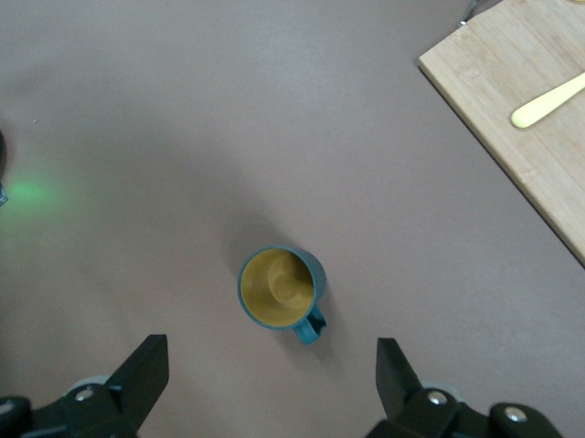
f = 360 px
Question: how far ahead of the gripper tips is the cup at pixel column 280, row 288 along its axis
Answer in a sentence.
Answer: The cup at pixel column 280, row 288 lies ahead of the gripper tips, along the gripper axis, by 271 mm.

